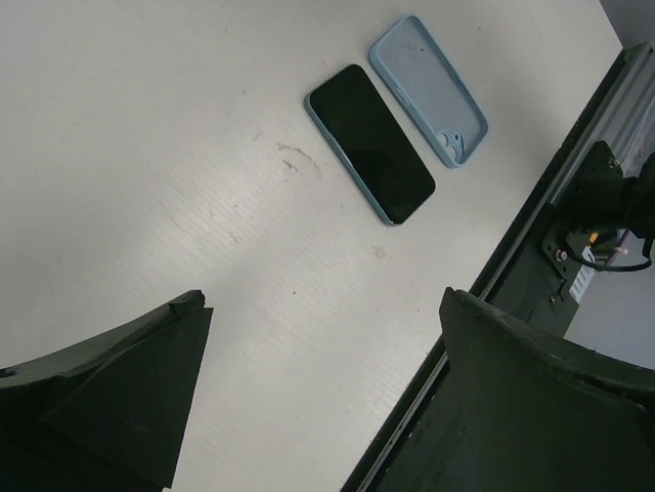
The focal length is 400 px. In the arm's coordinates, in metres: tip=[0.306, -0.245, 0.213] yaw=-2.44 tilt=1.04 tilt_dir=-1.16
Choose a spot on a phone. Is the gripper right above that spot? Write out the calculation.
Phone: pixel (346, 108)
Going straight down, the gripper lands at: (223, 291)
Error right in the image ≈ 0.103 m
Error up in the image ≈ 0.170 m
Image right, in the arm's axes = (cos(yaw), sin(yaw)) = (cos(-2.44), sin(-2.44)) = (-0.764, -0.645)
Image up, in the arm's axes = (-sin(yaw), cos(yaw)) = (0.645, -0.764)
Move = error right × image right + error up × image up = 0.103 × (-0.764, -0.645) + 0.170 × (0.645, -0.764) = (0.031, -0.196) m
New position = tip + move = (0.306, -0.245) + (0.031, -0.196) = (0.337, -0.441) m
Distance to move = √(0.031² + (-0.196)²) = 0.198 m
Lined up (within 0.02 m)? 0.198 ≥ 0.02, so no
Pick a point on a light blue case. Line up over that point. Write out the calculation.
Light blue case: pixel (407, 58)
Going straight down, the gripper lands at: (223, 291)
Error right in the image ≈ 0.170 m
Error up in the image ≈ 0.234 m
Image right, in the arm's axes = (cos(yaw), sin(yaw)) = (cos(-2.44), sin(-2.44)) = (-0.764, -0.645)
Image up, in the arm's axes = (-sin(yaw), cos(yaw)) = (0.645, -0.764)
Move = error right × image right + error up × image up = 0.170 × (-0.764, -0.645) + 0.234 × (0.645, -0.764) = (0.021, -0.288) m
New position = tip + move = (0.306, -0.245) + (0.021, -0.288) = (0.327, -0.533) m
Distance to move = √(0.021² + (-0.288)²) = 0.289 m
Lined up before the move (within 0.02 m)? 0.289 ≥ 0.02, so no
